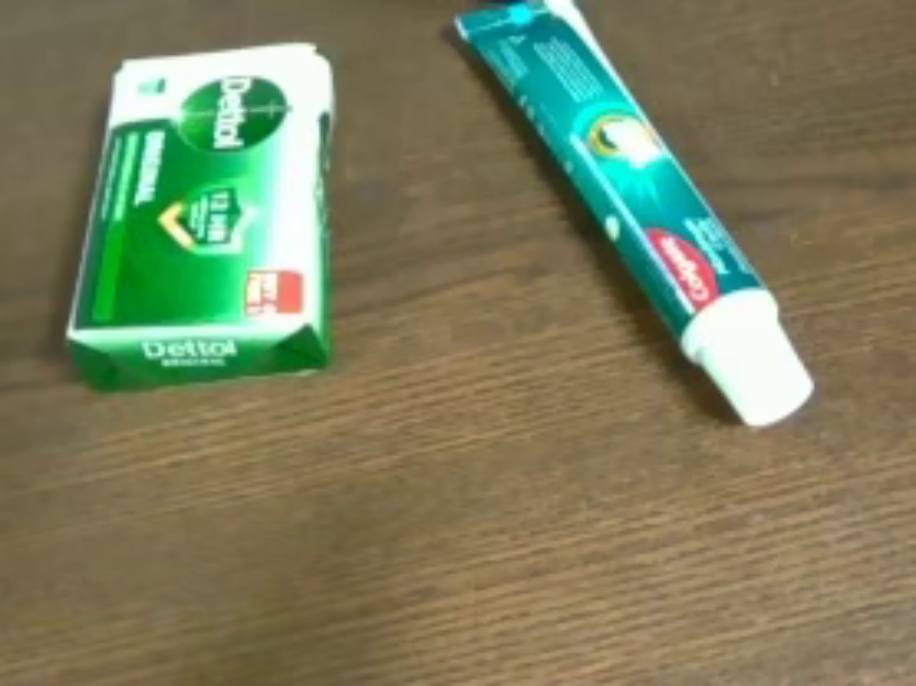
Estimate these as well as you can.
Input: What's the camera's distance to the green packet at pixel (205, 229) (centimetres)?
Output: 24.6
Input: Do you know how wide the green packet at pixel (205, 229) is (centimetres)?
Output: 5.5
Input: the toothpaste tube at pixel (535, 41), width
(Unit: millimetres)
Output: 23
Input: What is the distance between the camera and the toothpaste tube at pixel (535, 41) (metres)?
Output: 0.293
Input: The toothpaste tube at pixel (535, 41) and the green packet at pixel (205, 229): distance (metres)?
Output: 0.109
